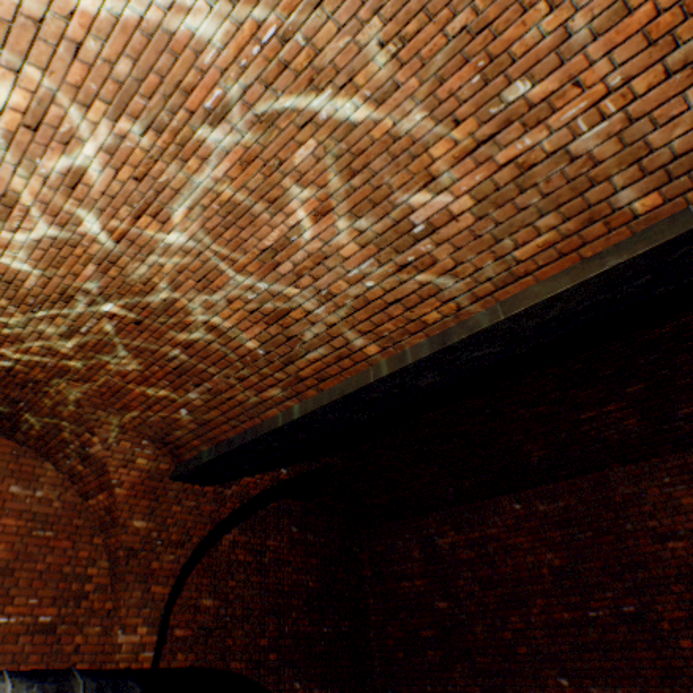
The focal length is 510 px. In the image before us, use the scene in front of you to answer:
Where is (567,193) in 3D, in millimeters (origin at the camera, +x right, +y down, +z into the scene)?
(1304, -937, 3136)

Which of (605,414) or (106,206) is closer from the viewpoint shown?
(106,206)

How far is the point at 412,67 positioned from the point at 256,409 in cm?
370

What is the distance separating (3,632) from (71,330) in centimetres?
378

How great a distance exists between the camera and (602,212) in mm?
3223

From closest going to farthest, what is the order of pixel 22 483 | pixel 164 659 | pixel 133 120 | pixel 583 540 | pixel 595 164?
pixel 133 120, pixel 595 164, pixel 22 483, pixel 164 659, pixel 583 540

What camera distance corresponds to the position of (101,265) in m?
3.60

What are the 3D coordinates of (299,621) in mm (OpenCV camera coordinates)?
(-828, 4369, 8465)

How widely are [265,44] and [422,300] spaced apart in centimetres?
215

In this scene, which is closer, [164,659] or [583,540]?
[164,659]

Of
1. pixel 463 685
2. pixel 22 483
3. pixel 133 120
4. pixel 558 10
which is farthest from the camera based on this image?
pixel 463 685

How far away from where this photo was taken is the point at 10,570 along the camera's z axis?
5739mm

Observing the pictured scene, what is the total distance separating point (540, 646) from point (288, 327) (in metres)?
6.28

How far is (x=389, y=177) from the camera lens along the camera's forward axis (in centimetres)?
309

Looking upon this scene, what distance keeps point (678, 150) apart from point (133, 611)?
717 centimetres

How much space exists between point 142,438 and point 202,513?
1.64 meters

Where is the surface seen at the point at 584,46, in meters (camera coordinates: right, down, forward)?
(1.14, -1.47, 2.49)

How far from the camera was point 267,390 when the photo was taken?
5014 mm

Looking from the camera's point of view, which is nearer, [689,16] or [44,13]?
[44,13]

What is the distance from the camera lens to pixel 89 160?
109 inches

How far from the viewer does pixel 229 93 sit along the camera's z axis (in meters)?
2.54

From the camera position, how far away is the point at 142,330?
14.3 feet

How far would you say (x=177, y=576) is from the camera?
23.7 feet
